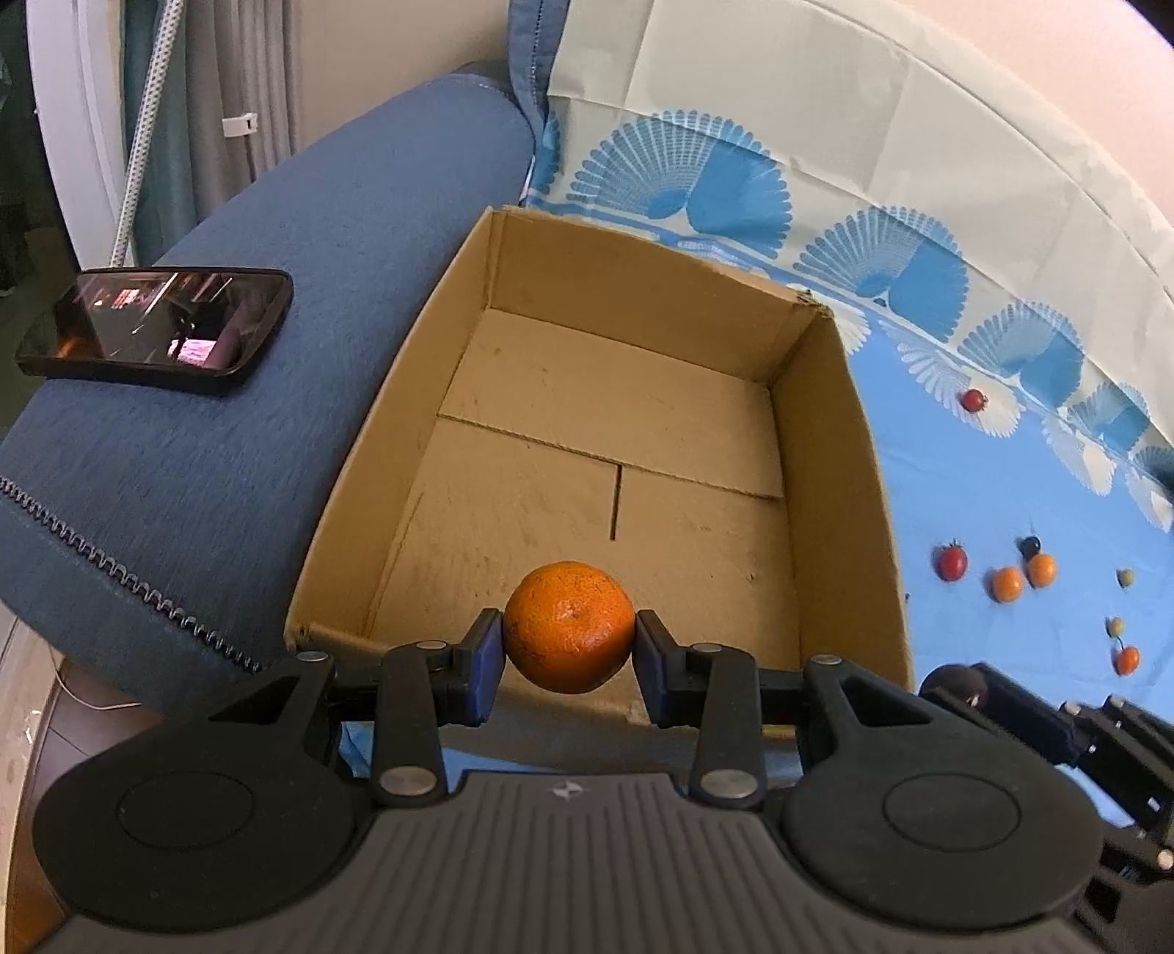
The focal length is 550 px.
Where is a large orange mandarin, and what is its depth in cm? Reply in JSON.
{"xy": [569, 617], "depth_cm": 12.8}
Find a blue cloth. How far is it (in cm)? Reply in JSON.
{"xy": [205, 494], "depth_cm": 19.0}
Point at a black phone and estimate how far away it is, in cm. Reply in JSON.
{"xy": [189, 329], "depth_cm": 19.9}
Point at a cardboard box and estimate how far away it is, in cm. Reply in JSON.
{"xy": [646, 412], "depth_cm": 42.3}
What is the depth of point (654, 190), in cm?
57.9
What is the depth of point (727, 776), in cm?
6.1
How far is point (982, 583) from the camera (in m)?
0.427
